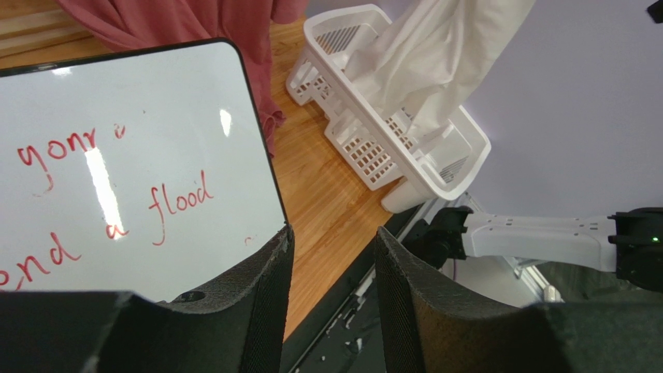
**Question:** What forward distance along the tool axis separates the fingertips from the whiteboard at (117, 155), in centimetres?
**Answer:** Approximately 14.4 cm.

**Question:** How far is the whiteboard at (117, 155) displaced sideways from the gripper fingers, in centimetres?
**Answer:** Estimate: 20.7 cm left.

